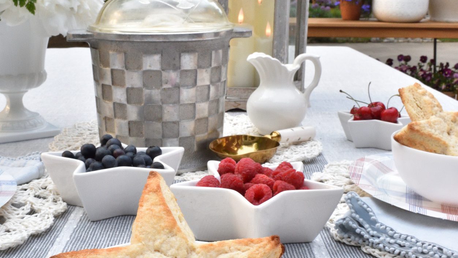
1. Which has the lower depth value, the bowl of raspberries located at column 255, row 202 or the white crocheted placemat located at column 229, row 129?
bowl of raspberries
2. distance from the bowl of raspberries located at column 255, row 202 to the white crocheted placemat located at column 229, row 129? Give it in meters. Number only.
0.424
